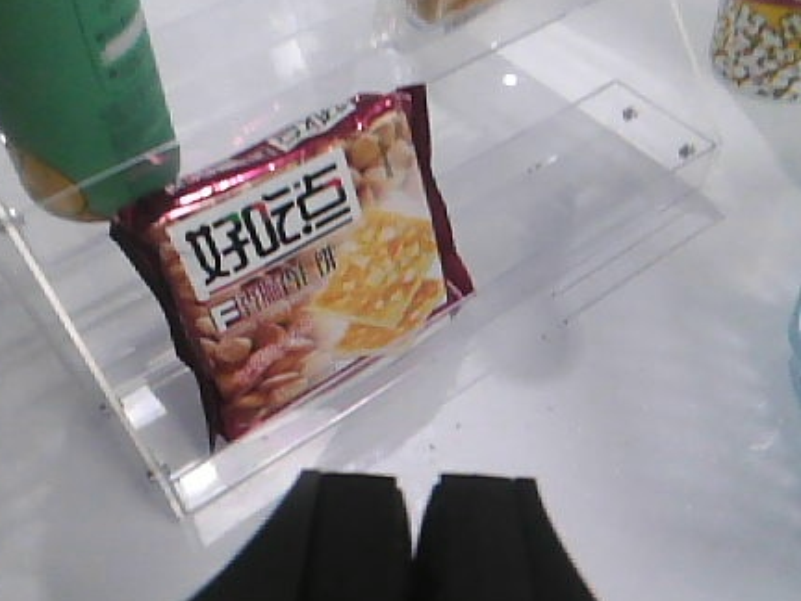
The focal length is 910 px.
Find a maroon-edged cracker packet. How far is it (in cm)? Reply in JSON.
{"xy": [295, 262], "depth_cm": 37.6}
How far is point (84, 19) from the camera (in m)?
0.309
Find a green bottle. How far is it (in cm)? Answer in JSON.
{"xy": [39, 4], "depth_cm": 29.9}
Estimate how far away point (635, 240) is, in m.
0.505
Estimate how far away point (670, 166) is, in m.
0.541
